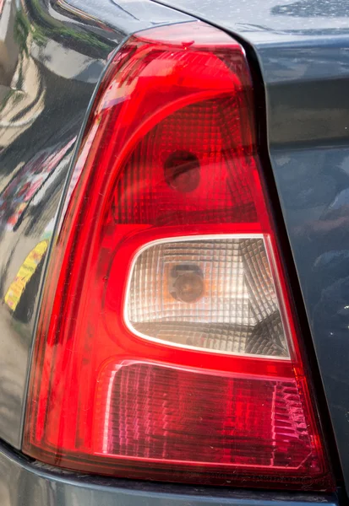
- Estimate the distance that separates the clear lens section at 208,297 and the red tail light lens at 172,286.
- 1.3 in
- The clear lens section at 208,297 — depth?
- 36.1 in
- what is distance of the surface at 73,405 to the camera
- 36.5 in
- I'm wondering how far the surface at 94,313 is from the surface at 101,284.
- 1.1 in
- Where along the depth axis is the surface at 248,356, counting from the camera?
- 36.3 in
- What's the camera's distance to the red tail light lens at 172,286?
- 36.1 in
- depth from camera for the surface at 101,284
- 36.4 in
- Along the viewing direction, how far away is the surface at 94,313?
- 36.5 in
